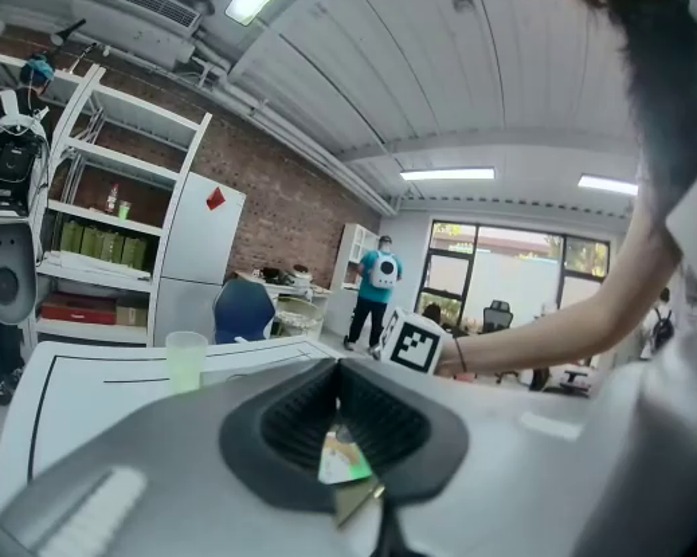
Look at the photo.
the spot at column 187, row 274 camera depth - 136 cm
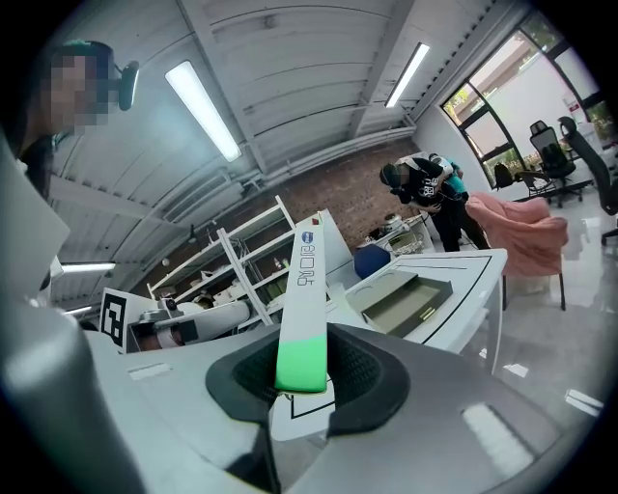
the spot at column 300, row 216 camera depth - 271 cm
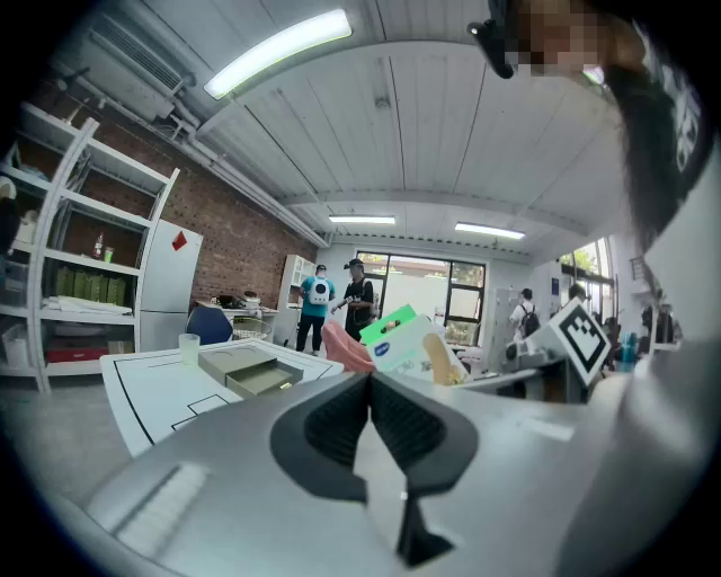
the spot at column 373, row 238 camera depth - 456 cm
